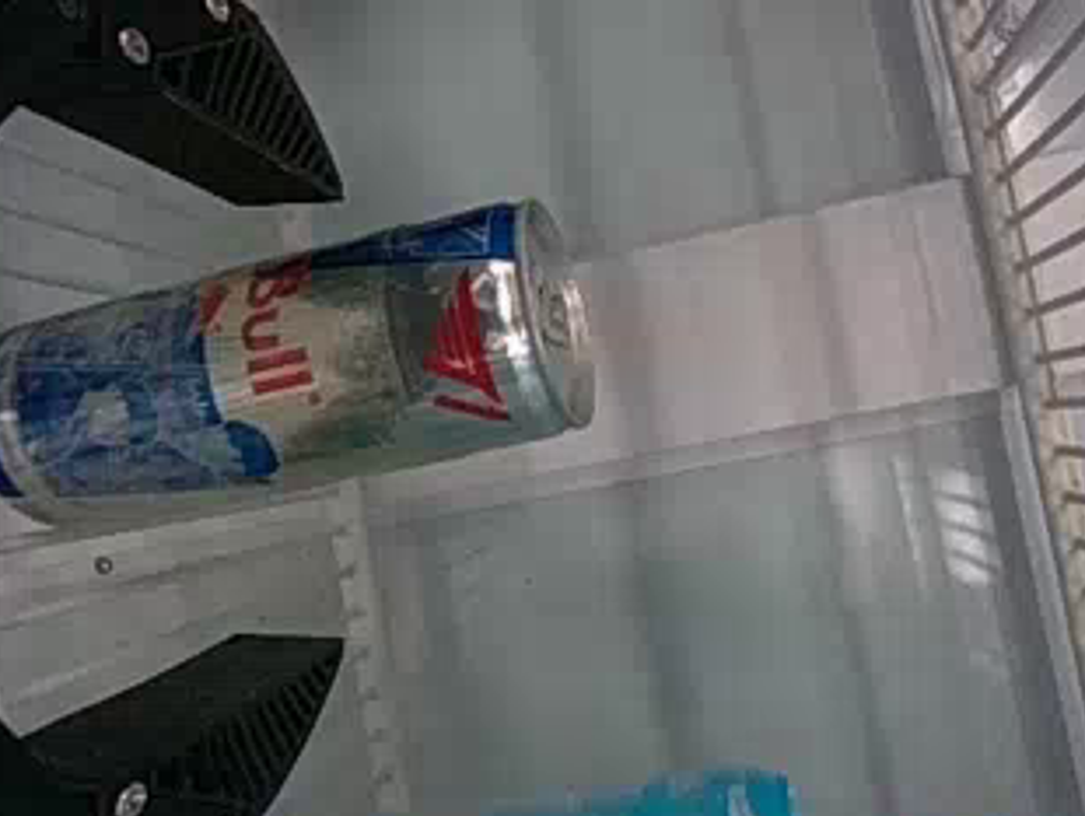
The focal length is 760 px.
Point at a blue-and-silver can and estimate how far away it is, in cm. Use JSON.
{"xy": [379, 355], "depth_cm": 15.0}
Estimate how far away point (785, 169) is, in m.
0.32
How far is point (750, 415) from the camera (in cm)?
30.4
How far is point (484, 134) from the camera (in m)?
0.34
